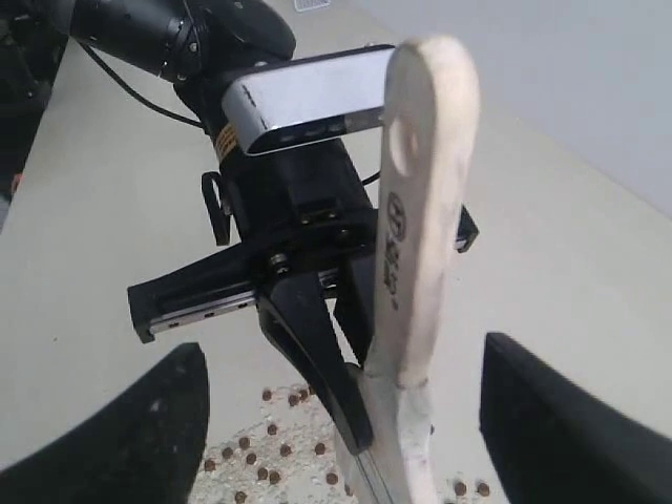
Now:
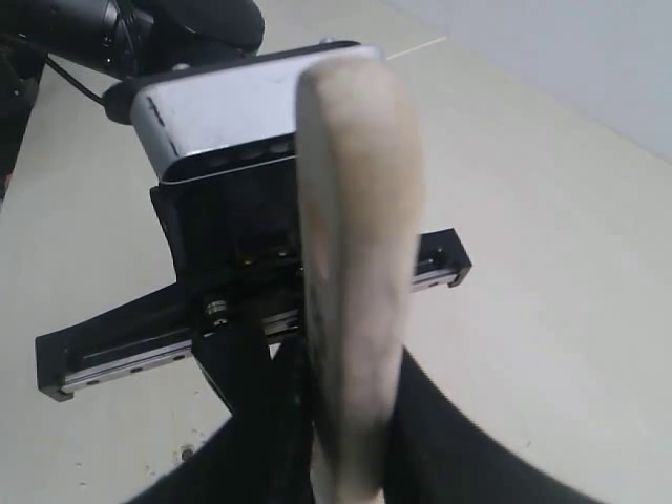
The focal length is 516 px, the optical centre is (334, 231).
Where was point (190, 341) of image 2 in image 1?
moved
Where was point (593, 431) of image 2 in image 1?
hidden
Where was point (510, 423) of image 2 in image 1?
hidden
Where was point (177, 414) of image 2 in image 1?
hidden
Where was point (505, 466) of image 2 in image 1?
on the gripper
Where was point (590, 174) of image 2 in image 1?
[594, 222]
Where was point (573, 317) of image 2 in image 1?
[570, 361]
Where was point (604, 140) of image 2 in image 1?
[609, 189]
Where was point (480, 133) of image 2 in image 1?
[489, 172]
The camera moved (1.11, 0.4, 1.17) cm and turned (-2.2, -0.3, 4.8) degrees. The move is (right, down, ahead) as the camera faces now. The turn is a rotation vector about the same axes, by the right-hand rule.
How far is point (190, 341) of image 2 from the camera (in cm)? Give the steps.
Same point in image 1: it moved, so can't triangulate
Estimated depth: about 16.6 cm
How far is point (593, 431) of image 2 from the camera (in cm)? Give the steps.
Same point in image 1: hidden, so can't triangulate
Estimated depth: about 33.5 cm
